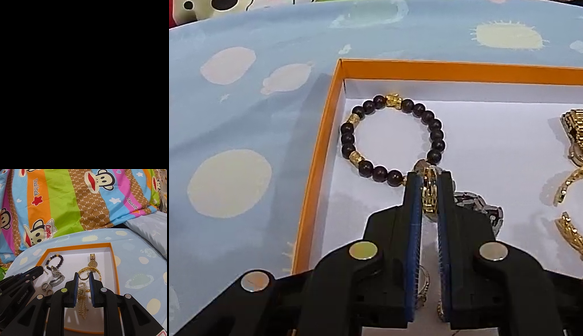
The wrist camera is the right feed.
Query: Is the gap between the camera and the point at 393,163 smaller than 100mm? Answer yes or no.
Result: no
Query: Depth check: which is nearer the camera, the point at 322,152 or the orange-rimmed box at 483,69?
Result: the point at 322,152
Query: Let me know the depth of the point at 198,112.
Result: 220mm
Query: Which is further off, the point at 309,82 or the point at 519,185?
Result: the point at 309,82
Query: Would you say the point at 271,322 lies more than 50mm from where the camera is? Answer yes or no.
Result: yes
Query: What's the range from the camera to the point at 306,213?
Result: 147mm
